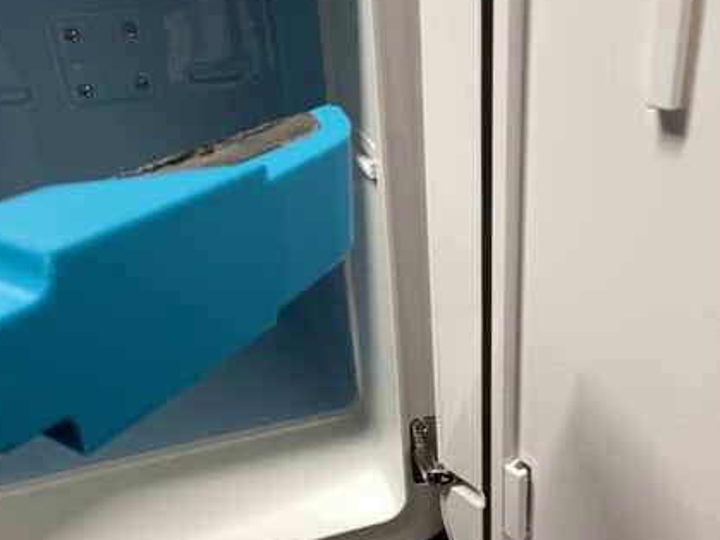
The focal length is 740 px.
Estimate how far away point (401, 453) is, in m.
0.32
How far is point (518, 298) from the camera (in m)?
0.25
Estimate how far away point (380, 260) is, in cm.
28.5
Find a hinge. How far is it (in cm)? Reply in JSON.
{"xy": [427, 465], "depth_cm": 31.3}
